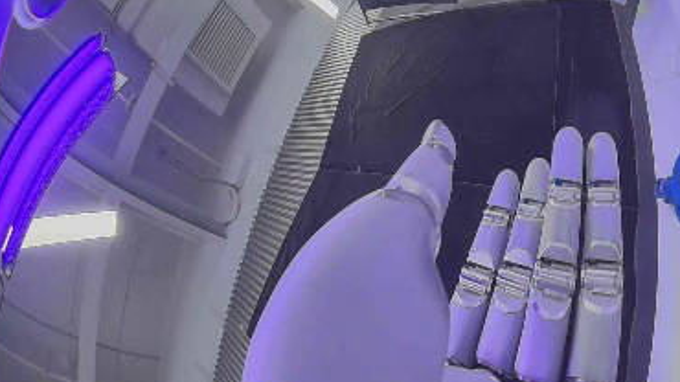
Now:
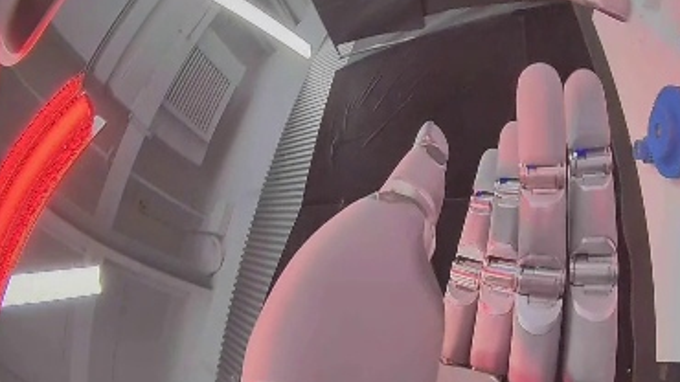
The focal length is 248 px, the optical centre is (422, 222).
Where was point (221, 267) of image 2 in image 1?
[236, 218]
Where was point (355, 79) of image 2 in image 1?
[381, 47]
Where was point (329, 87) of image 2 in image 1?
[355, 51]
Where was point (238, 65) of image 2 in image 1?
[263, 19]
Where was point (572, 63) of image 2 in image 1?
[604, 69]
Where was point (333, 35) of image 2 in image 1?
[361, 0]
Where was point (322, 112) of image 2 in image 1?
[346, 76]
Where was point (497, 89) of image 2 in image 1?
[525, 77]
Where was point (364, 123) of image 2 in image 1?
[388, 93]
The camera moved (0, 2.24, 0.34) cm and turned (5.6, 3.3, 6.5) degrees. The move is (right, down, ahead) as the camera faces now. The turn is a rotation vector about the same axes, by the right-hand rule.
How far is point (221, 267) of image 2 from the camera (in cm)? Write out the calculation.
Same point in image 1: (236, 218)
Lens distortion: too large to triangulate
Depth by eye ~ 120.2 cm
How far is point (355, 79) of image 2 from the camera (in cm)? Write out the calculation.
Same point in image 1: (381, 47)
Lens distortion: too large to triangulate
Depth by eye ~ 125.3 cm
